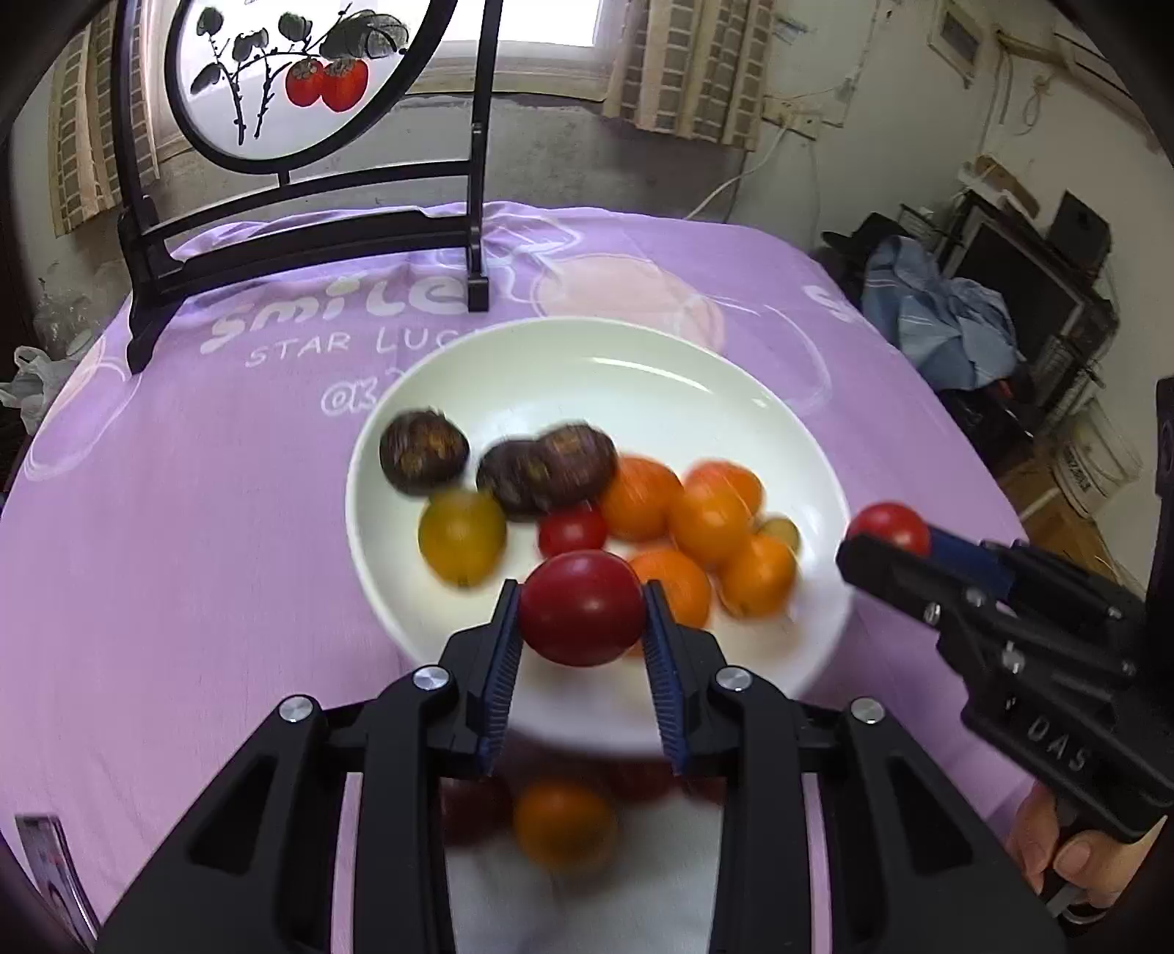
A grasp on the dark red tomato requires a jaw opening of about 3.0 cm.
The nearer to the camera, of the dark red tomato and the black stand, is the dark red tomato.
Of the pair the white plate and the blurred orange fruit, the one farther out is the white plate.
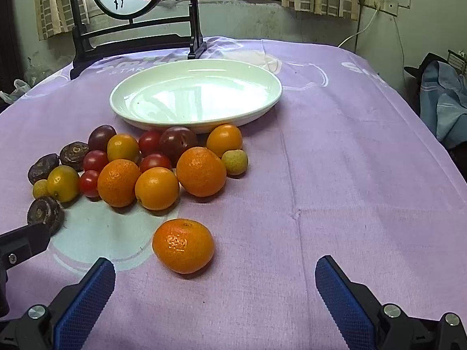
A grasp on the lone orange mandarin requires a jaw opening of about 4.2 cm.
